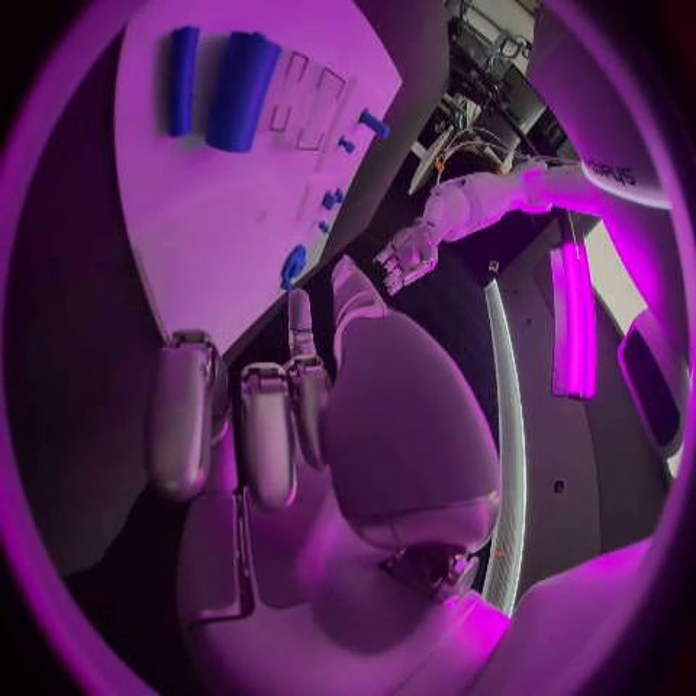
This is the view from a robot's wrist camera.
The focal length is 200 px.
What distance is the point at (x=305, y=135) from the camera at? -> approx. 6 inches
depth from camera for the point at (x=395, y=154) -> approx. 18 inches
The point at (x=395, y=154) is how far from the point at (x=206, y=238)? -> approx. 22 inches
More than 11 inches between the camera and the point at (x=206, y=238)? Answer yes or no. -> no
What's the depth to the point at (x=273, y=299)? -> approx. 15 inches
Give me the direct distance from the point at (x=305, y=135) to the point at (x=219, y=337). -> approx. 9 inches
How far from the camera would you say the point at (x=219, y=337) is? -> approx. 10 inches
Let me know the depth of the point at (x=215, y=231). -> approx. 6 inches
